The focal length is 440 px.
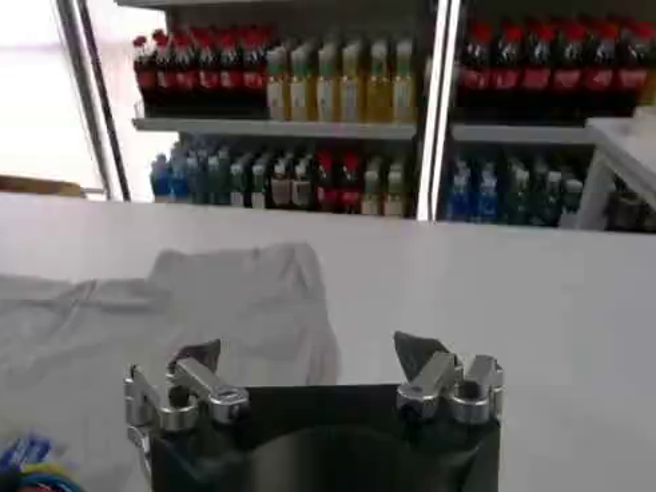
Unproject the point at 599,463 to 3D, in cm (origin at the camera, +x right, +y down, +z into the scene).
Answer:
(16.8, 13.5, 28.1)

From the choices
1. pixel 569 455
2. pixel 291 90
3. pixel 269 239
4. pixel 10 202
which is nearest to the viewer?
pixel 569 455

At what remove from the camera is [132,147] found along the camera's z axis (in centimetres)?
213.8

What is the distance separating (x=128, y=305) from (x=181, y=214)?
21.0 cm

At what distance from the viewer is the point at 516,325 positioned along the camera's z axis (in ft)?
1.30

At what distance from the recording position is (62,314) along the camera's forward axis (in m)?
0.41

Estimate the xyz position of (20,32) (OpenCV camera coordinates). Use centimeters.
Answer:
(-145.6, -100.9, 200.2)

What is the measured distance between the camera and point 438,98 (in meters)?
1.10

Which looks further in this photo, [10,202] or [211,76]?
[211,76]

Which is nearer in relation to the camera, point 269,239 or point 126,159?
point 269,239

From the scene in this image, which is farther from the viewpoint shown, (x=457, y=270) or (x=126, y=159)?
(x=126, y=159)

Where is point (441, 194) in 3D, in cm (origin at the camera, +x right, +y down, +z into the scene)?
(31.4, -14.3, 126.3)

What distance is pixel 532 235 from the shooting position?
1.782 ft

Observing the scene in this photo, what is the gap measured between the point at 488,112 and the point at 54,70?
2.00 m

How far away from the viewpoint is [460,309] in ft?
1.37

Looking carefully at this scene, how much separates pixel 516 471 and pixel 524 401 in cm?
6.0

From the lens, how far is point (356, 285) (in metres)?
0.45

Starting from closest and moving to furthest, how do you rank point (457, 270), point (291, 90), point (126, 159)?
point (457, 270)
point (291, 90)
point (126, 159)

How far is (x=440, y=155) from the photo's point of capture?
3.912 feet

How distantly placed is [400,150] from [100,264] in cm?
115.5

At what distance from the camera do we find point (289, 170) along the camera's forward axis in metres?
1.40

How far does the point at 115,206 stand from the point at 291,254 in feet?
1.01

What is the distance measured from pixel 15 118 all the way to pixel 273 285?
2487mm
